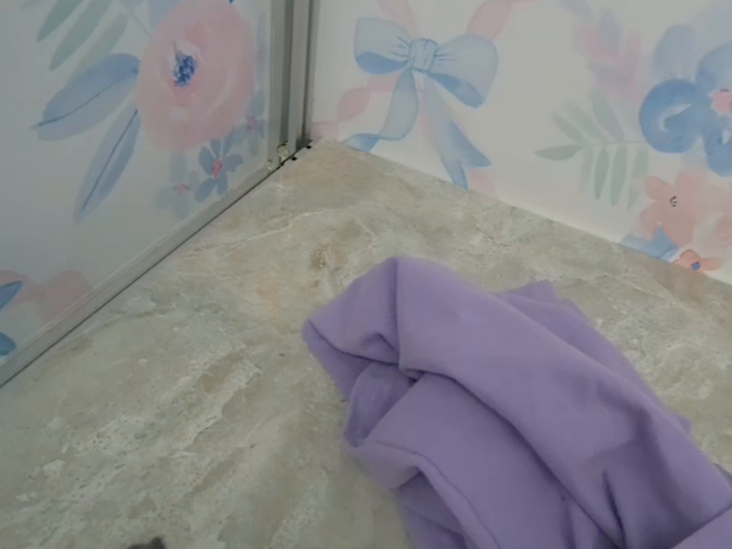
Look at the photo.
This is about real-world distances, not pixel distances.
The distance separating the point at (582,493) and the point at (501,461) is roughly 3.9 cm.
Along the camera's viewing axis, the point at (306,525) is 29.6 cm out.
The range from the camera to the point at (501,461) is 26.4 cm.
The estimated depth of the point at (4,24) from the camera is 32.8 cm.
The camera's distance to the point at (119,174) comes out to 44.7 cm.
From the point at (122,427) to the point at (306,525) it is 10.8 cm.
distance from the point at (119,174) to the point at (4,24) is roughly 13.1 cm
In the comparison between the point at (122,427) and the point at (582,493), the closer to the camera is the point at (582,493).
